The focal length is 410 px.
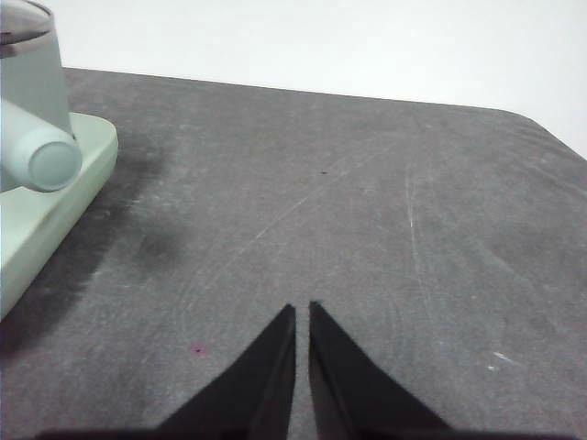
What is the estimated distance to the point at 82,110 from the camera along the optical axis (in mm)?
516

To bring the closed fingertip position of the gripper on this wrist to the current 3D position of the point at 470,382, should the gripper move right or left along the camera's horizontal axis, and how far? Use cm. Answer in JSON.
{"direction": "right", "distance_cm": 10.2}

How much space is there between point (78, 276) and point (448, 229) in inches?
12.22

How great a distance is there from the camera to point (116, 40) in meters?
0.640

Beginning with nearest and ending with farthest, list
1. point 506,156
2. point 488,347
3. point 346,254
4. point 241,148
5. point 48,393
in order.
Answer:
point 48,393 → point 488,347 → point 346,254 → point 241,148 → point 506,156

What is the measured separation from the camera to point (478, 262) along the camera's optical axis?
1.160 feet

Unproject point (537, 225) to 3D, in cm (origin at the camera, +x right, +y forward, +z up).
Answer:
(23.8, 41.8, -0.6)

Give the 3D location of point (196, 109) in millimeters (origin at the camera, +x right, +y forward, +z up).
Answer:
(-142, 565, 149)

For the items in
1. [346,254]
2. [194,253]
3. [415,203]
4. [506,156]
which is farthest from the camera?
[506,156]

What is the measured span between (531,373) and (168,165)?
0.361 meters

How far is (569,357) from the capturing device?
27.8 centimetres

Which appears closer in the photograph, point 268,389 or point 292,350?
point 268,389

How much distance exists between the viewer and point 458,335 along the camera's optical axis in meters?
0.282

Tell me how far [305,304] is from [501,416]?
0.133m

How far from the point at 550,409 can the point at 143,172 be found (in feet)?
1.240

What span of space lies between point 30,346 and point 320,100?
538 millimetres

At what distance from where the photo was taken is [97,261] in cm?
29.8

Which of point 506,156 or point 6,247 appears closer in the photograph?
point 6,247

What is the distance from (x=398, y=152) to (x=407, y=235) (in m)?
0.184

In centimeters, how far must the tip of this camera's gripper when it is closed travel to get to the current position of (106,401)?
15.1

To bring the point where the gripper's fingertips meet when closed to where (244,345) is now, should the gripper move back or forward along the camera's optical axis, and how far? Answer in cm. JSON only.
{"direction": "forward", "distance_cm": 13.1}

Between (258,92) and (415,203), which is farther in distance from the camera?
(258,92)

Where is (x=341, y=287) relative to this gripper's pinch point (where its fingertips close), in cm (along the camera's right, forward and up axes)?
(2.9, 18.4, -2.2)

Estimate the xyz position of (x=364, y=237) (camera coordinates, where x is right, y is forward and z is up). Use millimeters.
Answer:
(56, 362, -17)

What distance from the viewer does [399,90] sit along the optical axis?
0.690 meters

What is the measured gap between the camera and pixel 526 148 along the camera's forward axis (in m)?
0.598

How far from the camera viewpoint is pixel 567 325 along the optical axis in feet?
0.993
